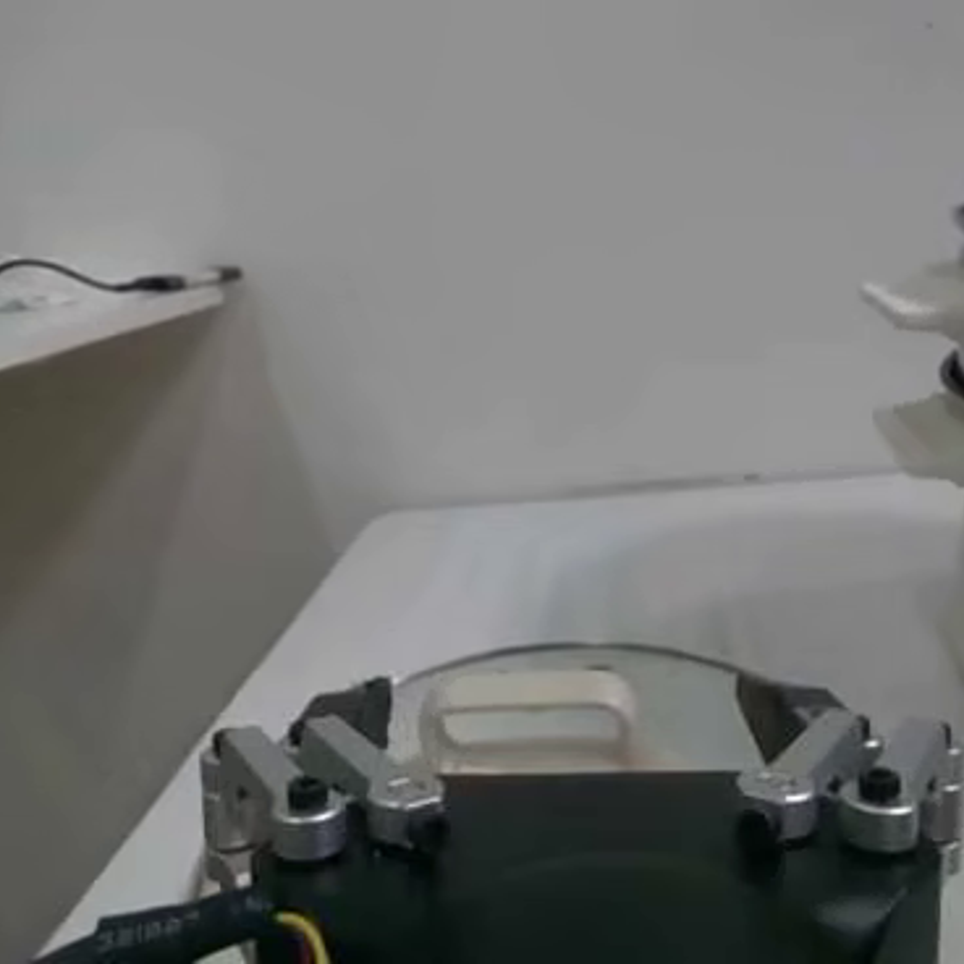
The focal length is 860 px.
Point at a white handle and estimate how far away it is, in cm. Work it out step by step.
Location: (941, 446)
Edges: (926, 474), (963, 421)
Size in the image = √((963 - 926)² + (474 - 421)²) = 65 px
Real size ≈ 2.7 cm
Depth = focal length × real size / size in the image = 860 × 2.7 / 65 = 35.7 cm
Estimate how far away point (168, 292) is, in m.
0.646
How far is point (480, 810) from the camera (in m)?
0.171
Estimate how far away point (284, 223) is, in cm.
68.8
